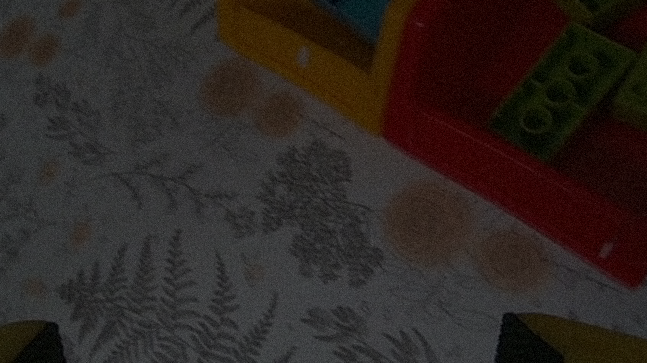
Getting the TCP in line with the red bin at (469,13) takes 85 mm right and 4 mm up.
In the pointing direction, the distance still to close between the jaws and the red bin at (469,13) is 183 mm.
